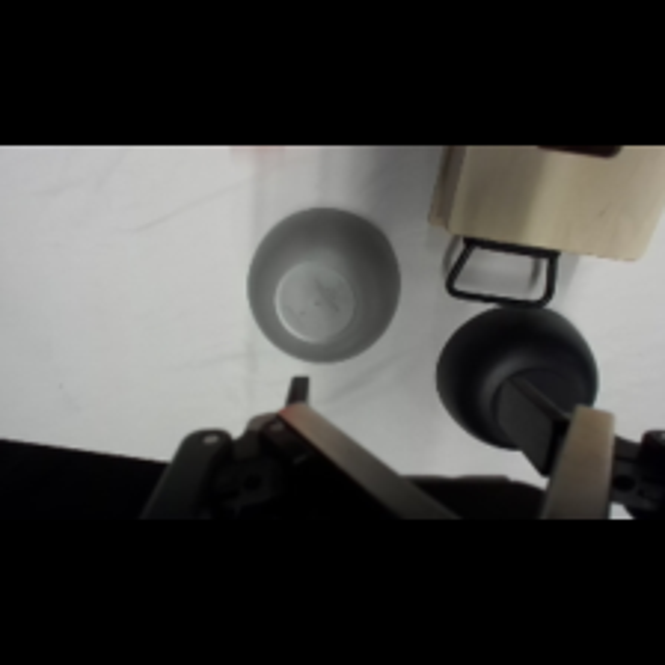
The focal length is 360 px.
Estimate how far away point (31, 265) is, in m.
0.435
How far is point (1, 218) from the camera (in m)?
0.418
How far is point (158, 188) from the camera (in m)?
0.396
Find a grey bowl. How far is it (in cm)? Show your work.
Location: (325, 286)
Opposite edges: (325, 209), (325, 360)
Span in pixels = 360 - 209 = 151 px
Actual span ≈ 16.0 cm
Distance = focal length * actual span / span in pixels = 360 * 16.0 / 151 = 38.1 cm
